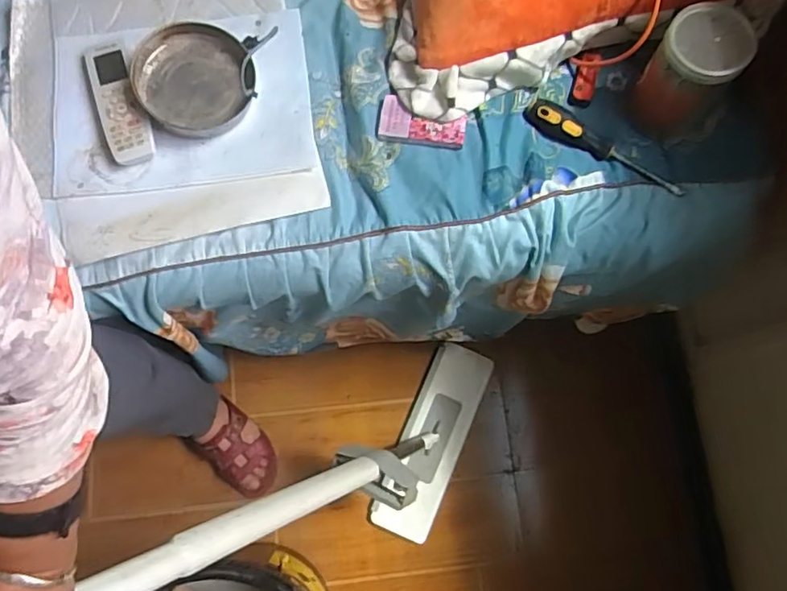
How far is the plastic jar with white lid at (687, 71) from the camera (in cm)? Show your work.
Edges: (735, 7), (647, 133)
Actual size across the line of sight ~ 16.8 cm
Size in pixels = sqrt((735 - 647)**2 + (133 - 7)**2) = 154 px
Focal length ~ 590 px
Depth = focal length * actual size / size in pixels = 590 * 16.8 / 154 = 64.4 cm
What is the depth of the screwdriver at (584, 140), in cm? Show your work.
Edges: (528, 108), (685, 193)
Actual size across the line of sight ~ 20.7 cm
Size in pixels = sqrt((685 - 528)**2 + (193 - 108)**2) = 179 px
Depth = focal length * actual size / size in pixels = 590 * 20.7 / 179 = 68.2 cm
